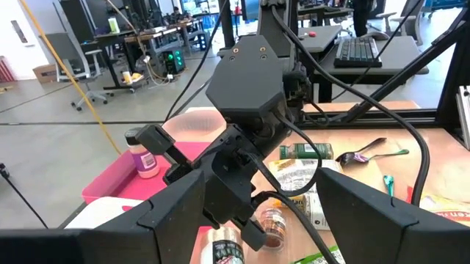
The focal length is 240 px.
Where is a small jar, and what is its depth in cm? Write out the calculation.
Pixel: (147, 167)
Edge pixels: (130, 129), (151, 176)
Span in the image = sqrt((151 - 130)**2 + (176 - 129)**2) = 51 px
Actual span ~ 11.7 cm
Distance from the camera = focal length * actual span / span in the image = 240 * 11.7 / 51 = 55.1 cm
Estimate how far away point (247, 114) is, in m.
0.193
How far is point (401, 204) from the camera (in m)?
0.069
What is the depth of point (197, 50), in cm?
558.4
